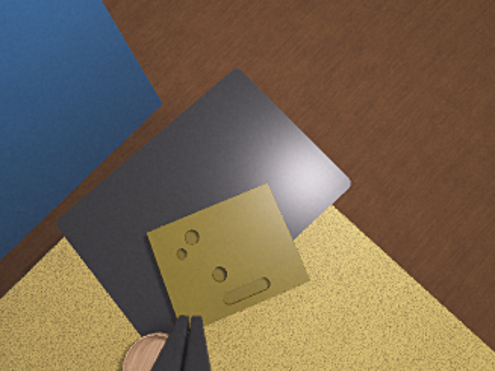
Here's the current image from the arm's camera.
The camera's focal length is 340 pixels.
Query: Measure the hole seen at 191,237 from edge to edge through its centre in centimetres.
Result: 2.1 centimeters
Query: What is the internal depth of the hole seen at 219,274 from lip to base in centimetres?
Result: 1.3 centimeters
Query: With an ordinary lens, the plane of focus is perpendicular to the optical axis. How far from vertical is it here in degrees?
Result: 82°
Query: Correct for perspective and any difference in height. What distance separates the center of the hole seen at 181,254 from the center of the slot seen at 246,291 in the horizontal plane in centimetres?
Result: 10.1 centimeters
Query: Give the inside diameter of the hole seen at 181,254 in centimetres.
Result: 1.5 centimeters
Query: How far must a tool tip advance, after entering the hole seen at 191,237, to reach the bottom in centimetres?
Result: 1.0 centimeters
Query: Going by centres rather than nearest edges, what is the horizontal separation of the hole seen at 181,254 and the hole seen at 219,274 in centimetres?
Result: 5.9 centimeters
